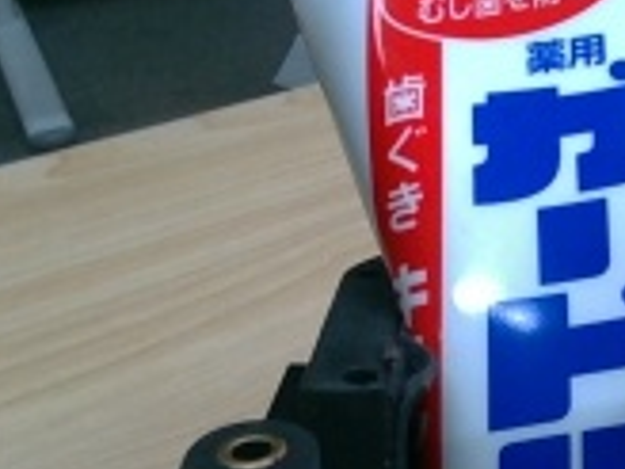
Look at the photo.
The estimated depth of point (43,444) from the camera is 29.8 centimeters.
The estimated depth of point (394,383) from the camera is 7.7 centimeters.
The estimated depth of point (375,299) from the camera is 9.3 centimeters.
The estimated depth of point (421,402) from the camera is 8.1 centimeters.
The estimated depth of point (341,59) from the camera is 8.2 centimeters.
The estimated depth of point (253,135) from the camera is 41.8 centimeters.
